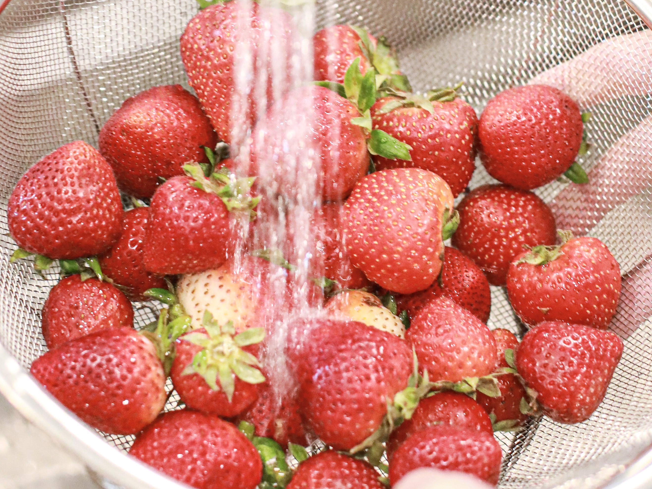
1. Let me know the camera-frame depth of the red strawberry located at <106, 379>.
approximately 65.1 cm
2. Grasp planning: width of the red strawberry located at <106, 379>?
approximately 3.6 cm
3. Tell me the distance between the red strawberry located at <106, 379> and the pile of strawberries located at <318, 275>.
approximately 7.9 cm
